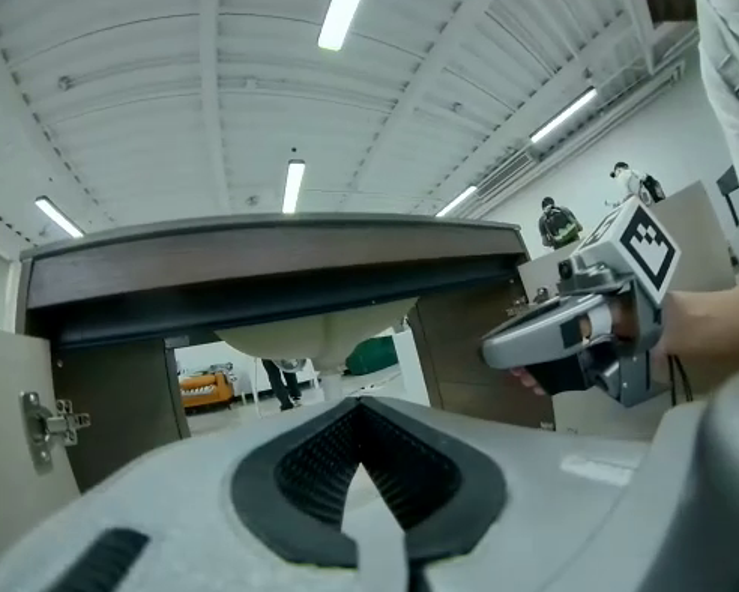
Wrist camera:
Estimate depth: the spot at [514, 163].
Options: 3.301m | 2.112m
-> 3.301m
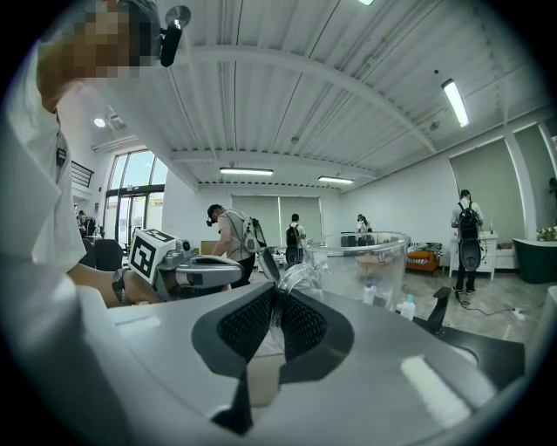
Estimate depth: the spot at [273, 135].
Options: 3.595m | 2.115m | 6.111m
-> 2.115m
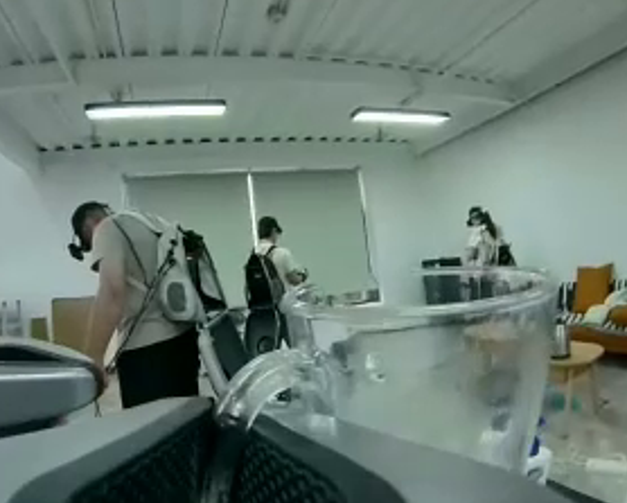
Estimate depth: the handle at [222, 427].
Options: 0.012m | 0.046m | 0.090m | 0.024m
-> 0.090m
